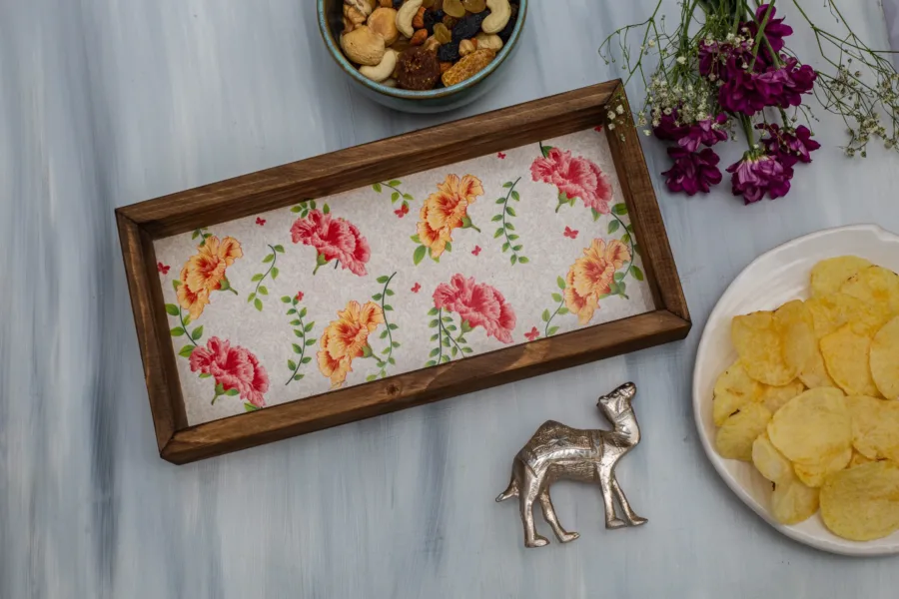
From where this photo was taken, how far away is the wooden tray located at 368,368?
[A] 0.80 meters [B] 0.46 meters
=> A
In this picture, how far from the camera is the silver camel figurine?
[A] 1.58 meters [B] 0.77 meters
=> B
Depth of the potato chip located at 812,426 from the viewer?
[A] 0.74 meters [B] 0.18 meters [C] 0.36 meters [D] 0.09 meters
=> A
Camera distance of the dried fruit located at 467,66?
[A] 1.95 meters [B] 1.24 meters [C] 0.79 meters
=> C
If you stretched a string from the surface at 232,496 straight to the silver camel figurine located at 574,464, how long would it be?
[A] 0.15 meters [B] 0.23 meters
=> B
What's the distance between the potato chip located at 812,426 and the wooden tray located at 368,368?
[A] 0.66 meters [B] 0.28 meters [C] 0.43 meters
=> B
